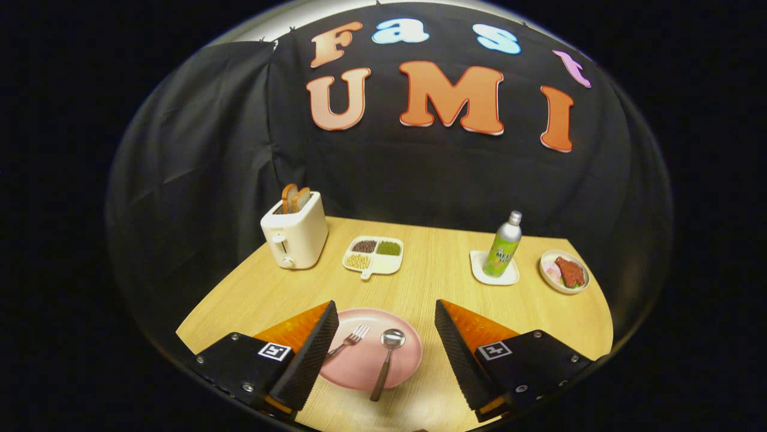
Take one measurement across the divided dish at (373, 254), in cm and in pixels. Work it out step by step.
True size ≈ 16.2 cm
Edges: (343, 256), (401, 260)
Size in pixels = sqrt((401 - 343)^2 + (260 - 256)^2) = 58 px
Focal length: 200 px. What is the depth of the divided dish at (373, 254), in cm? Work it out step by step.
Distance from the camera = focal length * true size / size in pixels = 200 * 16.2 / 58 = 55.9 cm
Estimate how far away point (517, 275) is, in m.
0.426
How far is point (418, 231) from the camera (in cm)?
69.7
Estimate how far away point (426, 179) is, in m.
0.692
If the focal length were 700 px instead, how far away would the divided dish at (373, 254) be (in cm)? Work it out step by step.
Distance from the camera = focal length * true size / size in pixels = 700 * 16.2 / 58 = 195.5 cm
